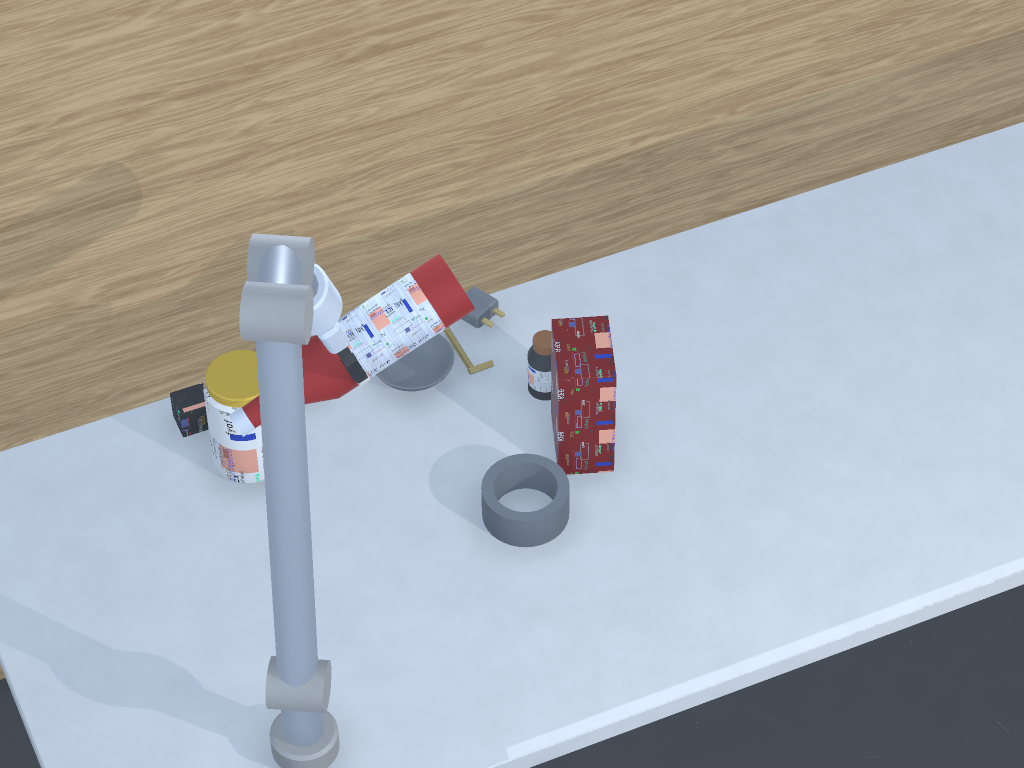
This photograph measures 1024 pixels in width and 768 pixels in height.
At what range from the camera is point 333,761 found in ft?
10.309

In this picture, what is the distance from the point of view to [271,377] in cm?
276.7

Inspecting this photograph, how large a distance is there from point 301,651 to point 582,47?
1.188 metres

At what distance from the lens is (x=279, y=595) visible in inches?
116.39

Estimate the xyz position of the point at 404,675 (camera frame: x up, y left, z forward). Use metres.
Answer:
(-0.330, 0.122, 3.220)

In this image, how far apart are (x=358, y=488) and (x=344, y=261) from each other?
2.120 ft

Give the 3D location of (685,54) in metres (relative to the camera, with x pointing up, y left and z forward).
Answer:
(0.460, -0.242, 3.970)

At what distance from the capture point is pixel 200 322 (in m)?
3.943

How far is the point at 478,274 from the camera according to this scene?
411.2 centimetres

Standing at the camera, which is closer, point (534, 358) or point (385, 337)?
point (385, 337)

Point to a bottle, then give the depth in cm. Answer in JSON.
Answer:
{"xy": [540, 366], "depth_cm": 345.2}

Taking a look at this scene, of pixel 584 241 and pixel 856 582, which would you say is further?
pixel 584 241

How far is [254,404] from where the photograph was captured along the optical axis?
323.4cm

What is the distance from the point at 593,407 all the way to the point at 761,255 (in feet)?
1.460

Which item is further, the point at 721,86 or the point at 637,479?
the point at 721,86

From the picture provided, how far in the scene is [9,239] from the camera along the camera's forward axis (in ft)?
12.098

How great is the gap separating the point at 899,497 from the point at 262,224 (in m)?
0.992

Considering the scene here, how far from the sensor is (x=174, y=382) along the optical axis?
4.006 metres
